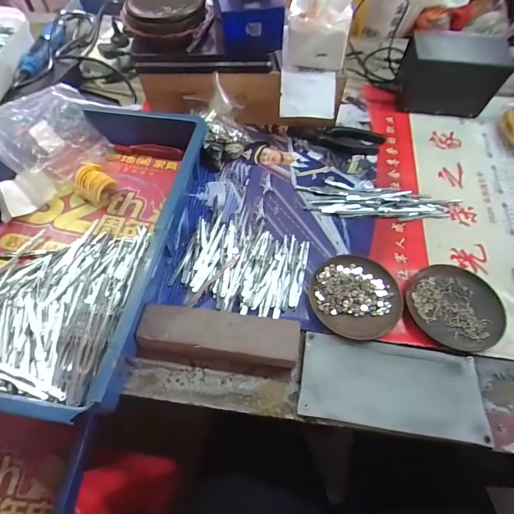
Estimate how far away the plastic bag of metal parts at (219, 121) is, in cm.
56.1
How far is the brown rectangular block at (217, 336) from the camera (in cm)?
40.0
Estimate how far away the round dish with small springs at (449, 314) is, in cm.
43.6
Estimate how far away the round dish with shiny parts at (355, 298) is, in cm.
44.1
